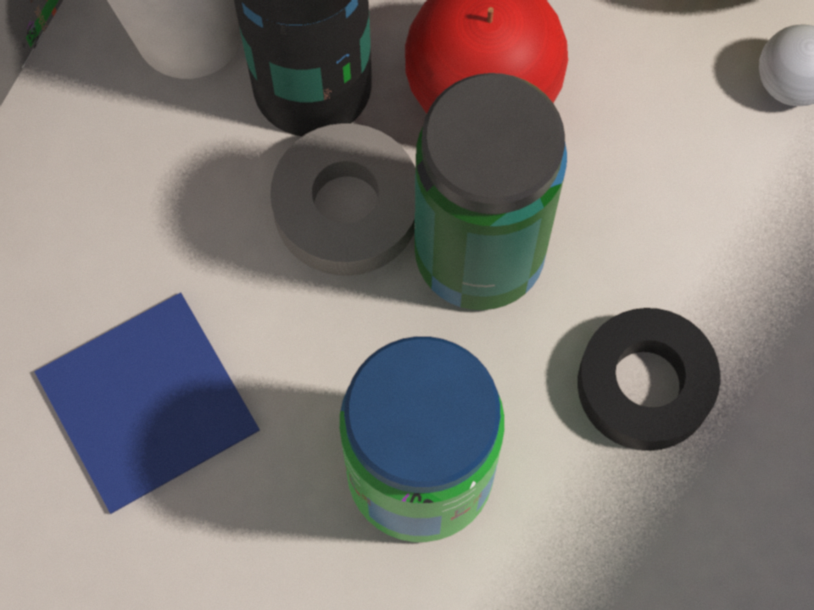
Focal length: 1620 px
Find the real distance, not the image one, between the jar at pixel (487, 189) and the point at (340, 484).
6.9 inches
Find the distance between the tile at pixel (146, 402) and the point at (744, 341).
11.1 inches
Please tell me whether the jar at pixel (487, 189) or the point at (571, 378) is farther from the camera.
the point at (571, 378)
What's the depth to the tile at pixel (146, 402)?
29.7 inches
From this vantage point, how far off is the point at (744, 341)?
30.2 inches
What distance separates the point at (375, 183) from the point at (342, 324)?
2.8 inches
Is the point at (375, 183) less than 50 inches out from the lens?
yes
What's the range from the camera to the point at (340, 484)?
29.3 inches
